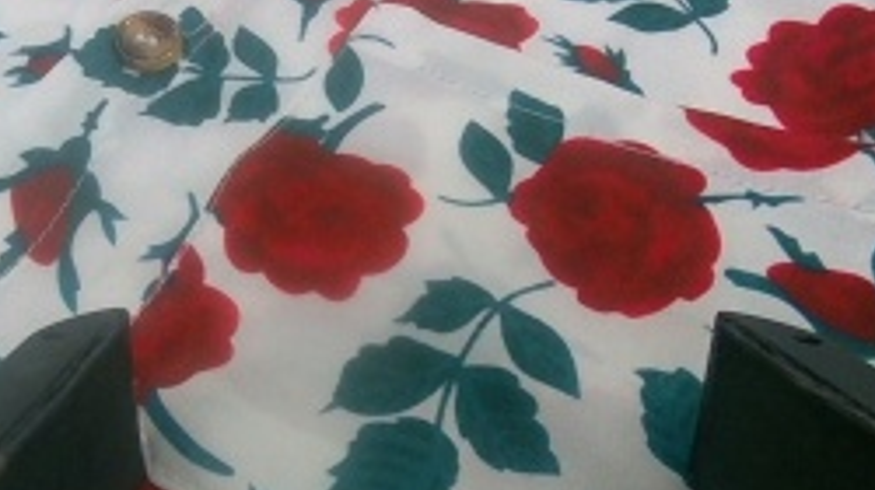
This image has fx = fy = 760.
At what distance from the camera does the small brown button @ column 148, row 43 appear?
144 mm
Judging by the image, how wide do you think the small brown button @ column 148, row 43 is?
12 mm
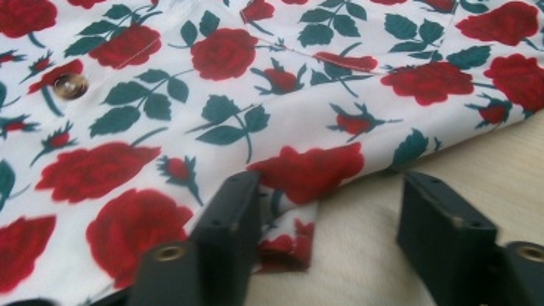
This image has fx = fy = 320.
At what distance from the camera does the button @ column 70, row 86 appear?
144 mm
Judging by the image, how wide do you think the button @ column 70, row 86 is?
15 mm
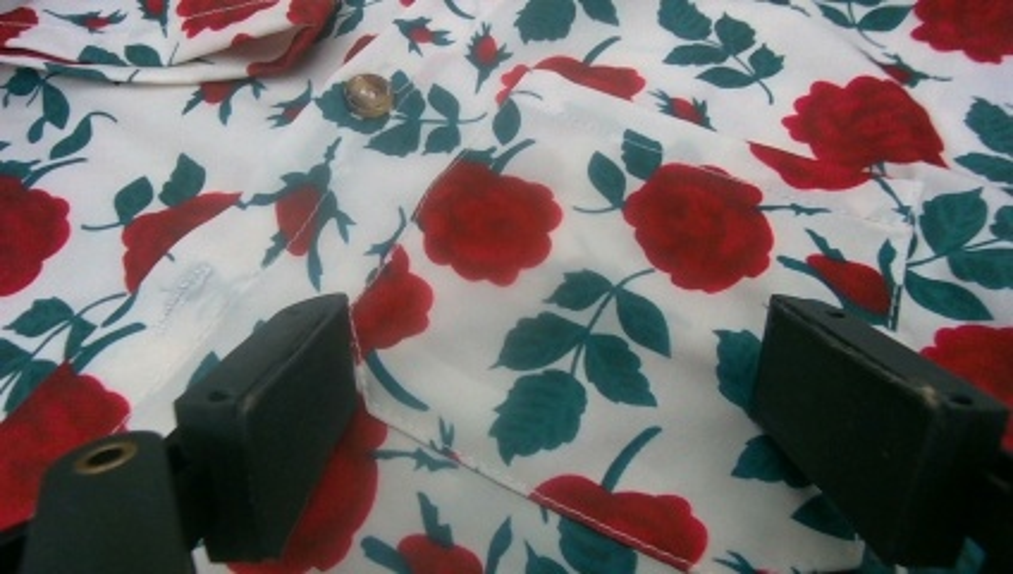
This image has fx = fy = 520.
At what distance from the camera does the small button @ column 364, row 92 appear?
137 mm
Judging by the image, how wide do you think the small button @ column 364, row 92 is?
12 mm
